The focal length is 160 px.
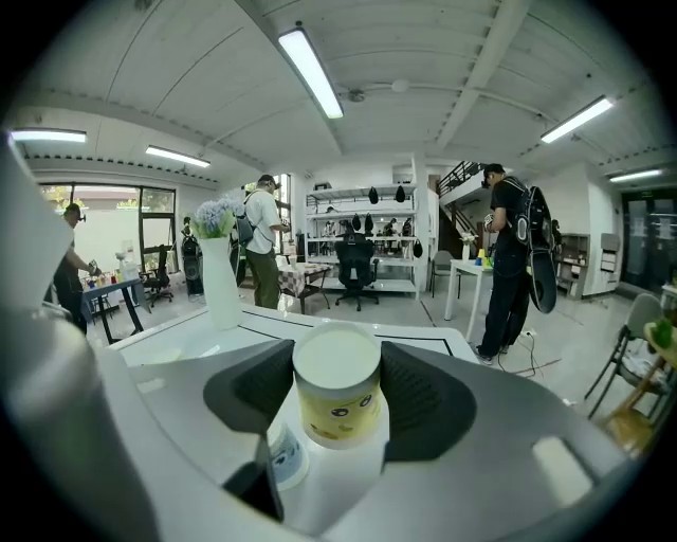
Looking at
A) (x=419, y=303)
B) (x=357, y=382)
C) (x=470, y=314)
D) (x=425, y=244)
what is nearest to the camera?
(x=357, y=382)

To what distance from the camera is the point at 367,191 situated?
8.738 feet

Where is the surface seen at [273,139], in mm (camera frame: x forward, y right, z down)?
(2389, -1207, -2306)

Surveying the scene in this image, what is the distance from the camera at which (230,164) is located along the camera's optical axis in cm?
298.2

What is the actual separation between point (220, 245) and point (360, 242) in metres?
1.767

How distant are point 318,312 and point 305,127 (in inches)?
117.33

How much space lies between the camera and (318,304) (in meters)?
2.465

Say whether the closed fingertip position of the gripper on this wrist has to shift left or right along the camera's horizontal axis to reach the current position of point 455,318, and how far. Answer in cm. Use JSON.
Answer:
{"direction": "right", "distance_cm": 153.6}

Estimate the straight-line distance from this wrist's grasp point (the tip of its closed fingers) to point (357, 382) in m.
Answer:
0.037

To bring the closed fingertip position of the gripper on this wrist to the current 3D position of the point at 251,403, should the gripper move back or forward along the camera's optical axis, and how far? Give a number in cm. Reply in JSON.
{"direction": "back", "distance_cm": 4.9}

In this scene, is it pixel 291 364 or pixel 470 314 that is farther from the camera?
pixel 470 314

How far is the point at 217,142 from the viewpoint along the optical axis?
80.78 inches

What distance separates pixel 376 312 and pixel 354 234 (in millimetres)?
1104

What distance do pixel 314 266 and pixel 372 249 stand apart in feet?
2.625

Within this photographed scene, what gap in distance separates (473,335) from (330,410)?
6.268ft

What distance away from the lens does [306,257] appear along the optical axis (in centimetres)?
290.2

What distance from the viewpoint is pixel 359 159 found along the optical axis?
2.958m

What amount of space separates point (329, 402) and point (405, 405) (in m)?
0.042

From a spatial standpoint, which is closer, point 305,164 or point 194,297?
point 194,297

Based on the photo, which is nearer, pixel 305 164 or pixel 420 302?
pixel 420 302

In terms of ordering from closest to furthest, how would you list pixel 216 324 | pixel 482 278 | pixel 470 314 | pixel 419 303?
pixel 216 324 < pixel 482 278 < pixel 470 314 < pixel 419 303

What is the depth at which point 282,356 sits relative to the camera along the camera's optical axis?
0.275ft

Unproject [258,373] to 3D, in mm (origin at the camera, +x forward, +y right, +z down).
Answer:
(65, -39, 54)

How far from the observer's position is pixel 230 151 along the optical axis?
93.33 inches

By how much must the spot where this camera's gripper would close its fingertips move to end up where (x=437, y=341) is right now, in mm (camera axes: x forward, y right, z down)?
(194, 224, 117)

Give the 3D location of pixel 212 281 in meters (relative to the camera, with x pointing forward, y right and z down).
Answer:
(0.346, -0.324, 0.043)

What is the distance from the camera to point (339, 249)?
2.181 metres
